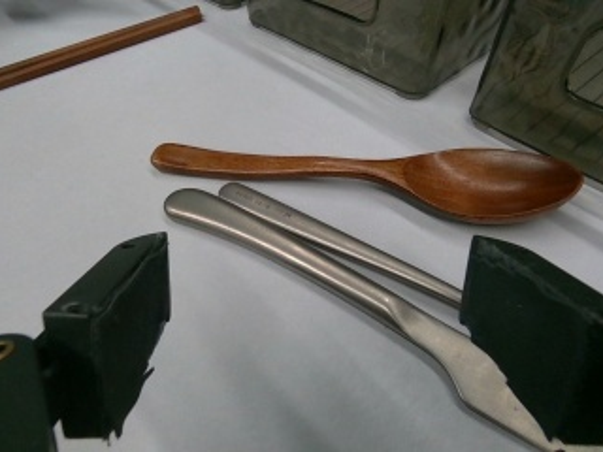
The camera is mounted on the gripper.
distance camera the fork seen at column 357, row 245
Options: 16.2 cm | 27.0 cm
16.2 cm
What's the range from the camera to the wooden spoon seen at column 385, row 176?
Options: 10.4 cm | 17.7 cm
17.7 cm
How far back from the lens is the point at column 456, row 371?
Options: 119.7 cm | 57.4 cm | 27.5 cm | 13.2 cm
13.2 cm
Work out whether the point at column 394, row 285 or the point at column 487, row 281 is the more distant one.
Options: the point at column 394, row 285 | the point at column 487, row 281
the point at column 394, row 285
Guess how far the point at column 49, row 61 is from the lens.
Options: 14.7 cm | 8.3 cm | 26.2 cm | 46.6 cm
26.2 cm
